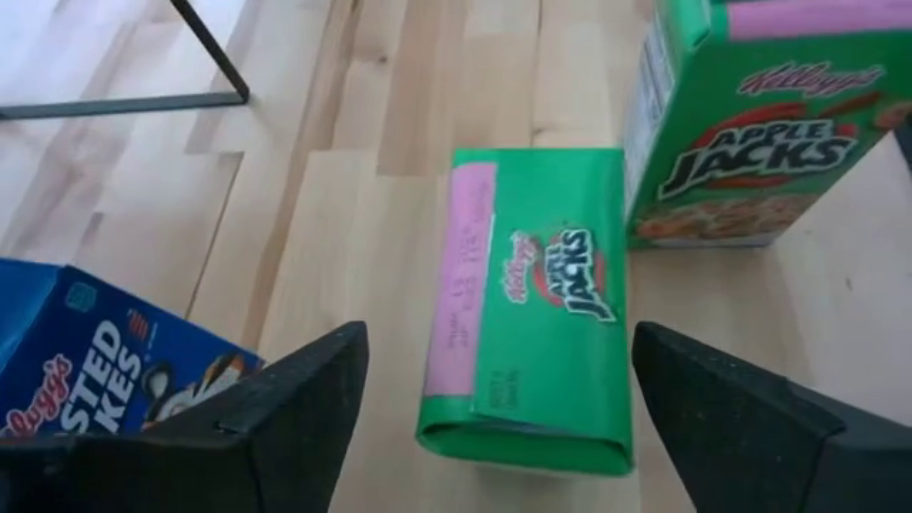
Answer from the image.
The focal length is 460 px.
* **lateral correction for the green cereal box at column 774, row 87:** right
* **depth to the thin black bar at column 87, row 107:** 32 centimetres
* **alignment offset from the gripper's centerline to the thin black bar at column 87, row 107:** left 27 centimetres; up 5 centimetres
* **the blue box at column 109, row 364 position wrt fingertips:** left 11 centimetres; down 2 centimetres; forward 1 centimetre
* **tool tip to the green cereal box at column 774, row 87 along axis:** 5 centimetres
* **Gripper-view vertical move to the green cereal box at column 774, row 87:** up
